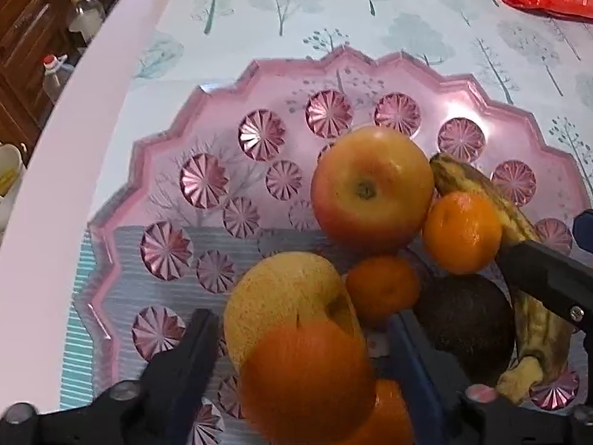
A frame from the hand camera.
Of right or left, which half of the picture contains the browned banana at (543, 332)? right
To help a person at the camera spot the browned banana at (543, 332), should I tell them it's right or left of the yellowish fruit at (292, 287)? right
